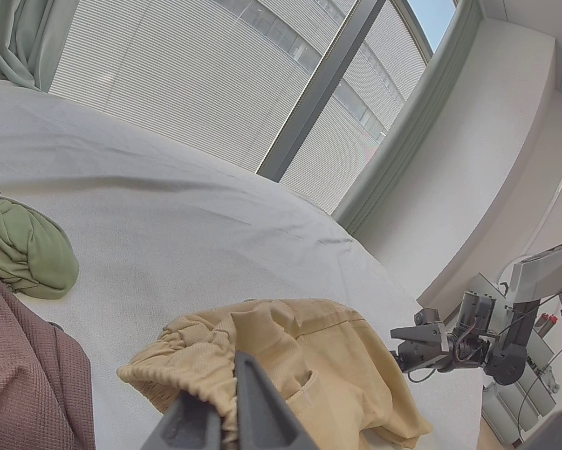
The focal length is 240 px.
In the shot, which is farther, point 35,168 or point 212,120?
point 212,120

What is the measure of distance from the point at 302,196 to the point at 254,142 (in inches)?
18.89

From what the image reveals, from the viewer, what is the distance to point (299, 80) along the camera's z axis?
137.6cm

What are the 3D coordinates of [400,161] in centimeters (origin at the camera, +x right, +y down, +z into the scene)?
(102.0, -52.1, 196.5)

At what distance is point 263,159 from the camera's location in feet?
5.08

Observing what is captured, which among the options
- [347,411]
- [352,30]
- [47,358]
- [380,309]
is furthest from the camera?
[352,30]

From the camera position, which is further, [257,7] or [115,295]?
[257,7]

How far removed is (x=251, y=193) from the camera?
91.5cm

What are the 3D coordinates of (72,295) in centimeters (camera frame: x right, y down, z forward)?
(-20.7, 7.3, 18.0)

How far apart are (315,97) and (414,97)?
3.035 feet

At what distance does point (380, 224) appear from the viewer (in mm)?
2144

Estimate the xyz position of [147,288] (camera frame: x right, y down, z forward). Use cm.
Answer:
(-15.8, 7.8, 25.7)

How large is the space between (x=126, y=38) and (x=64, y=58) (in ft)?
0.94

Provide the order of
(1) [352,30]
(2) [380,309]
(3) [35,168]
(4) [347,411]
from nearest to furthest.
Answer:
(4) [347,411] < (3) [35,168] < (2) [380,309] < (1) [352,30]

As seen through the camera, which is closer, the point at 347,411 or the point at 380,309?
the point at 347,411

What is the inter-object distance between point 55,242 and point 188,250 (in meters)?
0.21

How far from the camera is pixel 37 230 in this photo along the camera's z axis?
16.1 cm

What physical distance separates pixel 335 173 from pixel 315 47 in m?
0.89

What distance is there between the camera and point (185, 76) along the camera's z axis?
1001mm

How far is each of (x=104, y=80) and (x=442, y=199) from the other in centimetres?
238.4

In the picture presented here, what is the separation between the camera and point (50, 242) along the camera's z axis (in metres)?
0.17

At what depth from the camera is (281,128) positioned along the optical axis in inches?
58.95

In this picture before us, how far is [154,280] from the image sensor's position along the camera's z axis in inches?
10.79
